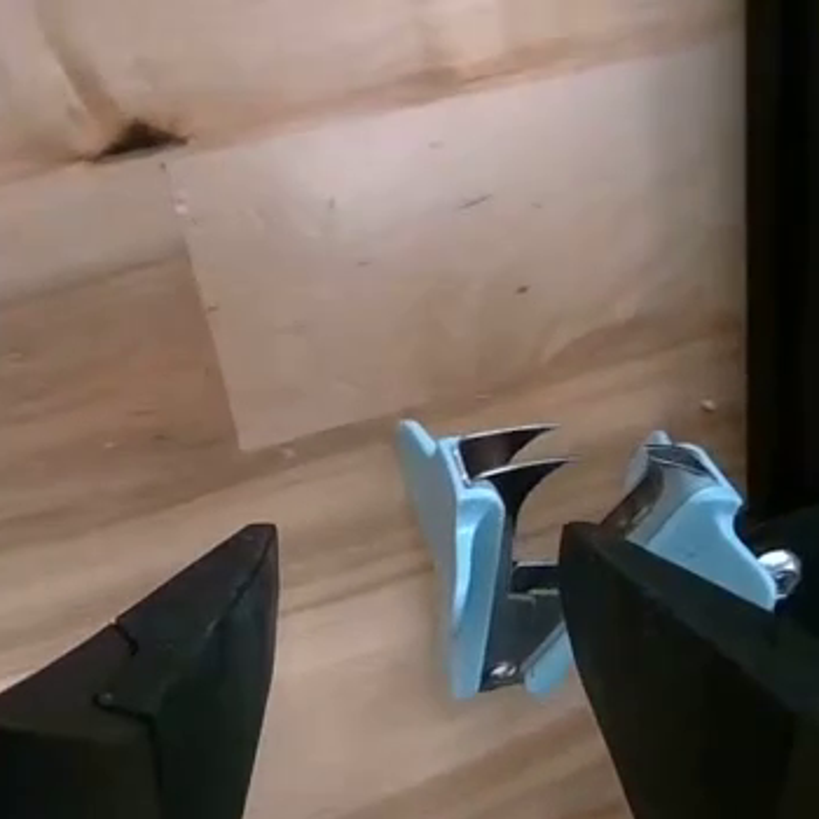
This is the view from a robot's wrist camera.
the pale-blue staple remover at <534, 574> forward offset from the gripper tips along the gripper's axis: 0.9 inches
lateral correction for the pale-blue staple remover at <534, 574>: Right
